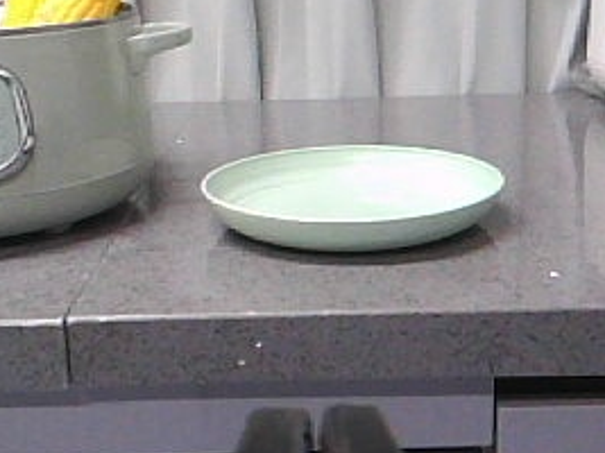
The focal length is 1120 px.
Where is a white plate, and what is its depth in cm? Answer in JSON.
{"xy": [313, 198], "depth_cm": 77.1}
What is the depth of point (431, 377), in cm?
59.7
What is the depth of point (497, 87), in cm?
120.3
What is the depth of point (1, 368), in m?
0.591
